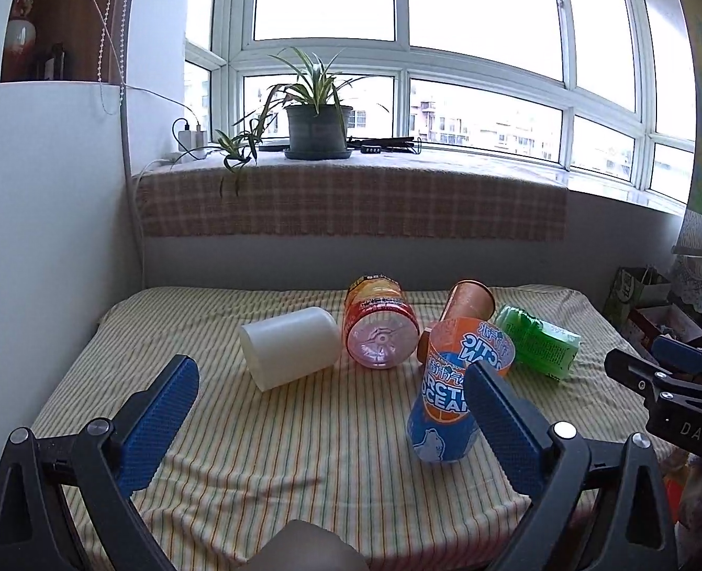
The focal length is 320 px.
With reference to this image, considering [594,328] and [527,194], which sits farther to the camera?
[527,194]

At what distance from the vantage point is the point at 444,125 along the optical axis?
4.122 ft

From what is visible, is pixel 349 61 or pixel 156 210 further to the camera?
pixel 349 61

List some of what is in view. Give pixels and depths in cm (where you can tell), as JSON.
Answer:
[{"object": "white cup", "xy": [289, 353], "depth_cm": 31.7}, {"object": "orange-and-blue cup", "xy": [457, 389]}, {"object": "potted plant", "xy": [315, 116], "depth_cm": 59.1}, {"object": "pink-bottomed bottle", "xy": [378, 334], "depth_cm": 35.4}, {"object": "striped table", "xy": [222, 461], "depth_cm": 24.5}]

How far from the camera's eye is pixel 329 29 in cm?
101.2

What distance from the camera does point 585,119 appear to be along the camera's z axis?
1222mm

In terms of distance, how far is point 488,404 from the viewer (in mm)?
90

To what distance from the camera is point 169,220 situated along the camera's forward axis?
563 millimetres

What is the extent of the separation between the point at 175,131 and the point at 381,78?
904 millimetres

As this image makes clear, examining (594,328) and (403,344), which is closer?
(403,344)

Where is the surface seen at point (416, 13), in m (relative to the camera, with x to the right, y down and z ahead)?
(0.313, -1.159, 1.001)

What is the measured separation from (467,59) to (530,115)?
0.423 metres

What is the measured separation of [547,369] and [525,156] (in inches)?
54.00

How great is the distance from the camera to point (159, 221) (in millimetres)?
561

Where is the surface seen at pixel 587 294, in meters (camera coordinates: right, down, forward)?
(0.658, 0.034, 0.720)

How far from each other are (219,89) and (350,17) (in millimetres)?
625

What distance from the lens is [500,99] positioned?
1199mm

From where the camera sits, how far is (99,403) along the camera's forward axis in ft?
0.879
